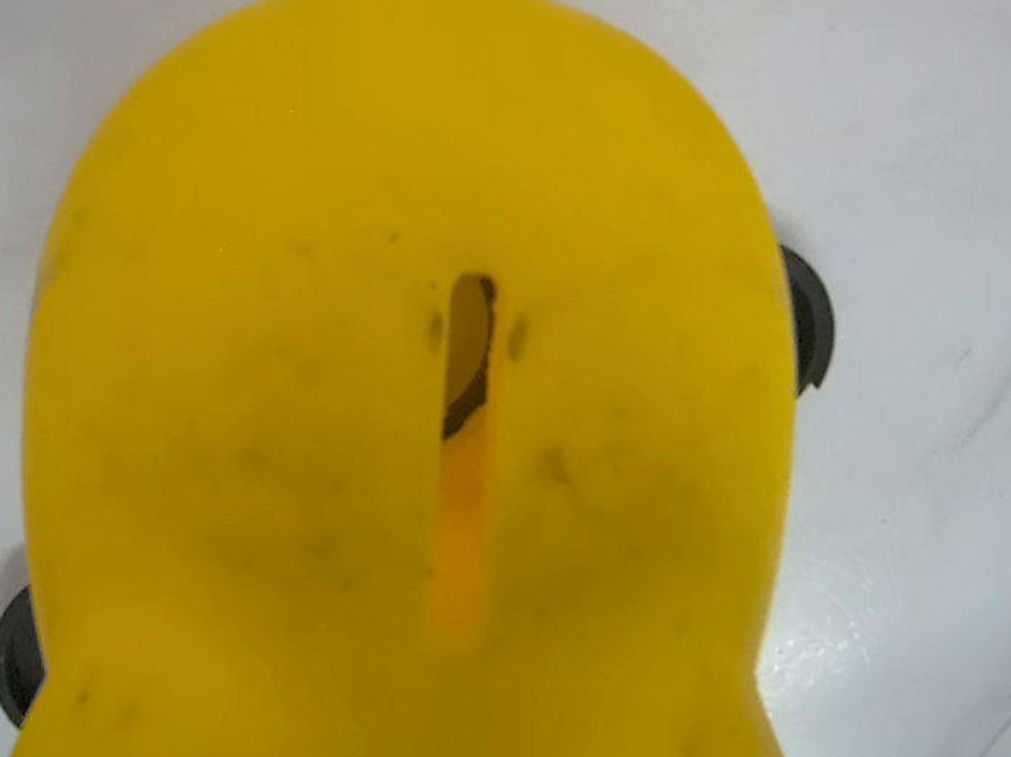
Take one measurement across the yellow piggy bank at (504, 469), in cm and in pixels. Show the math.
Physical span ≈ 7.5 cm
Edge pixels: (22, 449), (789, 481)
Span in pixels = √((789 − 22)² + (481 − 449)²) = 768 px
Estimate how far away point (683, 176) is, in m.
0.096
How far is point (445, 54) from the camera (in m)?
0.095
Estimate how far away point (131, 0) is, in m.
0.175
